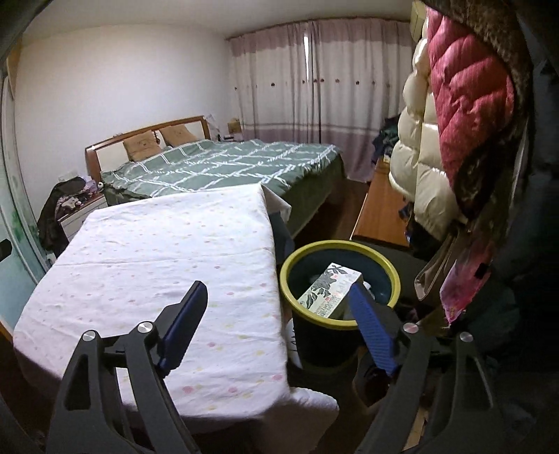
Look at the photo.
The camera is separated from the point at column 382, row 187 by 1147mm.
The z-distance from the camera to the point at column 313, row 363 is 456mm.
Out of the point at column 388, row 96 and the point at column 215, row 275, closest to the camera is the point at column 215, row 275.
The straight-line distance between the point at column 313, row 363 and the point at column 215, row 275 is 348mm.
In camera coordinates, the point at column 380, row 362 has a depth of 66mm.
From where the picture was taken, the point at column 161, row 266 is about 352mm away.
